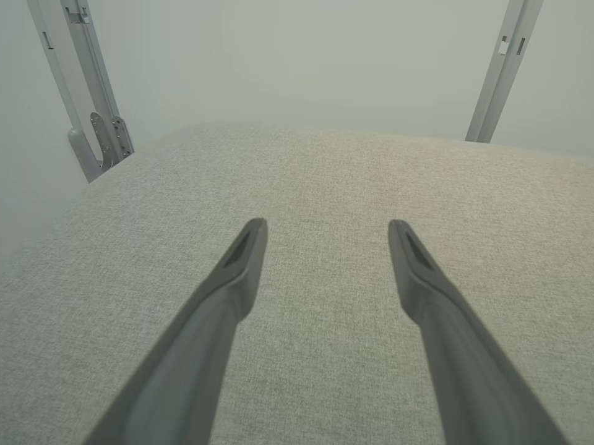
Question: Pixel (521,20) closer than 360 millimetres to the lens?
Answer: No

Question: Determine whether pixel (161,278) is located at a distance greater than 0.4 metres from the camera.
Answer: No

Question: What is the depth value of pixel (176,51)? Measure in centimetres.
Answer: About 73.5 centimetres

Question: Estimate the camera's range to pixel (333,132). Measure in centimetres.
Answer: About 46.3 centimetres

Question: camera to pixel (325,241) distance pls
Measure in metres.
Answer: About 0.259 metres

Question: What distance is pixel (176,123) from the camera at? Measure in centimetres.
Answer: About 84.9 centimetres

